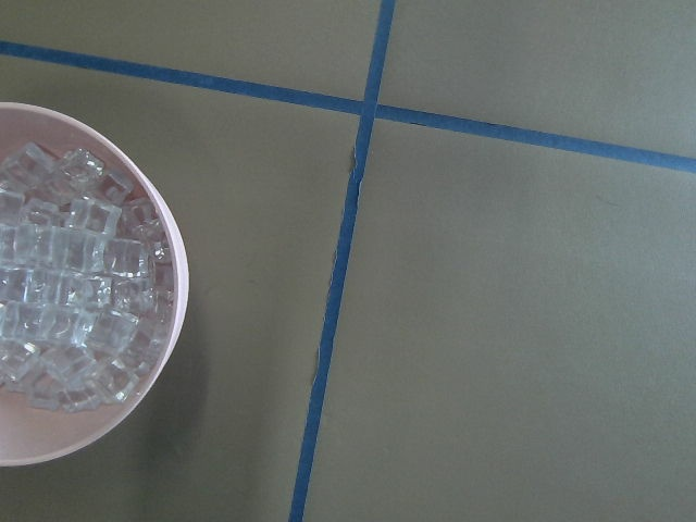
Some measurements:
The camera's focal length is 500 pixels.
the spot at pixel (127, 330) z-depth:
12.3 in
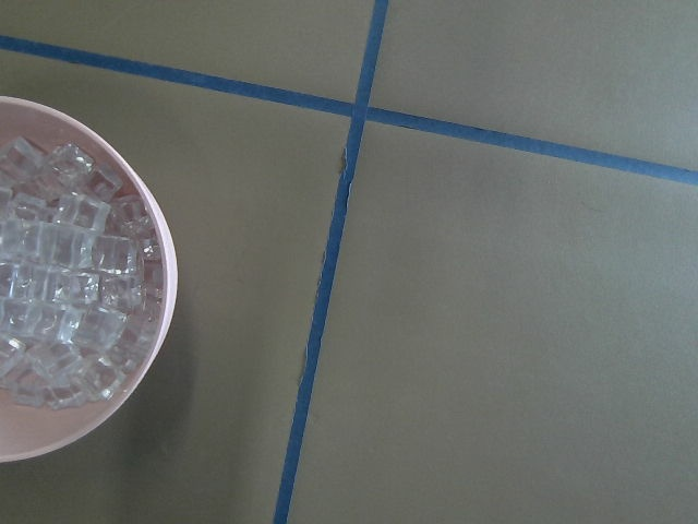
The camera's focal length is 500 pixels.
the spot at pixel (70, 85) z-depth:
14.5 in
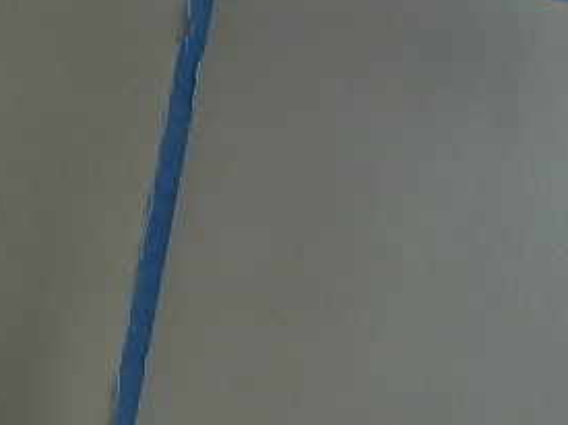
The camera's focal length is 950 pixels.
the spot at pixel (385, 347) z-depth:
14.8 in
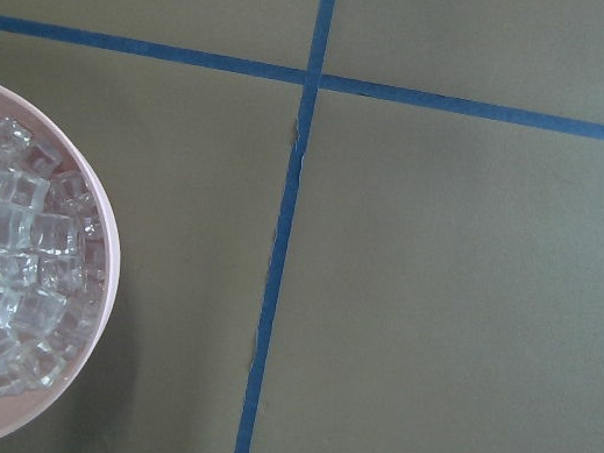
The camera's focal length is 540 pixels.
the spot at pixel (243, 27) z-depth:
14.7 in
